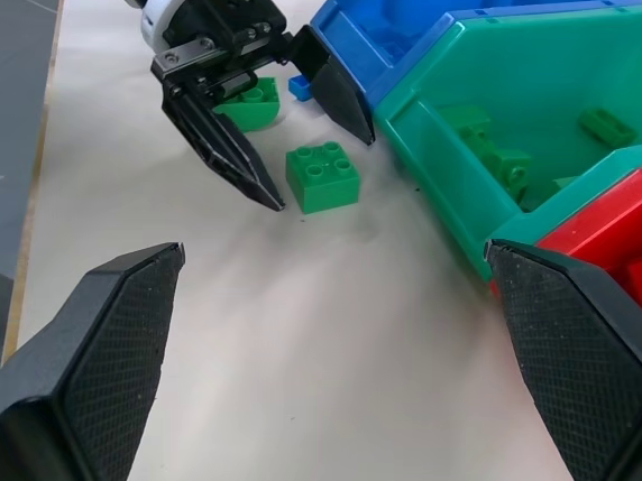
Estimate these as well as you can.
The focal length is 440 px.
### checking depth order, the spot at (430, 465) or the spot at (386, 178) nearer the camera? Answer in JSON.
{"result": "spot at (430, 465)"}

### the spot at (250, 121) vs the spot at (486, 355), which is further away
Answer in JSON.
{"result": "spot at (250, 121)"}

### Check which of the longer green block at (246, 102) and the spot at (222, 330) is farther from the camera. Answer in JSON.
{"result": "longer green block at (246, 102)"}

### i need the depth for the spot at (633, 89)
In mm, please. Answer in JSON.
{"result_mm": 269}

### At what distance from the camera does the spot at (467, 127) appear (mm)? Answer in JSON.
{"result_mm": 239}

### I'm wondering how far the spot at (486, 355) is from the longer green block at (246, 102). In mm, please. Answer in JSON.
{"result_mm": 186}

